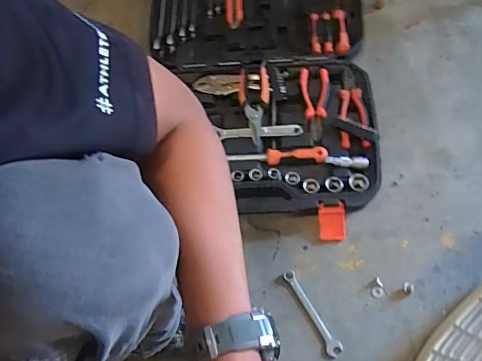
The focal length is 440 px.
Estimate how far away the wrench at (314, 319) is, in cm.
70.6
